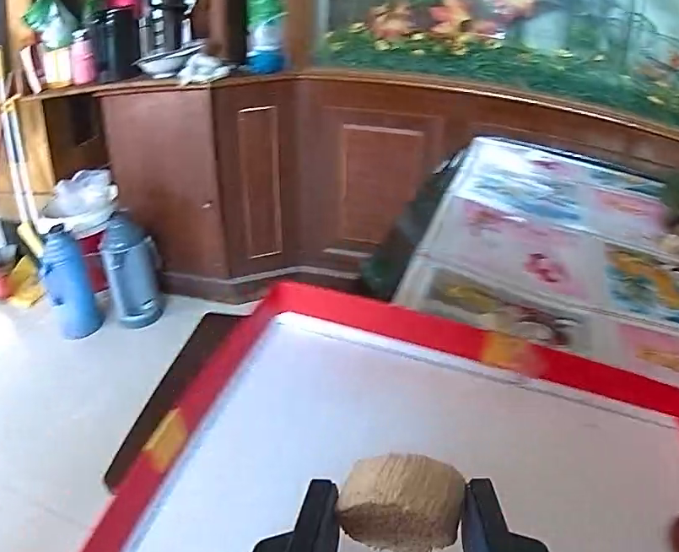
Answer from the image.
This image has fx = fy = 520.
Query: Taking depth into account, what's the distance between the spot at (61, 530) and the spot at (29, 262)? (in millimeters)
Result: About 1245 millimeters.
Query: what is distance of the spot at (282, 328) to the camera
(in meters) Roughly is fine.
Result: About 0.30 meters.
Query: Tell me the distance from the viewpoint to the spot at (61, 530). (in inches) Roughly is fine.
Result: About 38 inches.
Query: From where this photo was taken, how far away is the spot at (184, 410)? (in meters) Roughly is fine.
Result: About 0.22 meters.
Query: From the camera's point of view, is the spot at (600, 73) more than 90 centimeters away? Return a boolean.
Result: True
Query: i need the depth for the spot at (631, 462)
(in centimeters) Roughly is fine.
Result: About 23 centimeters.
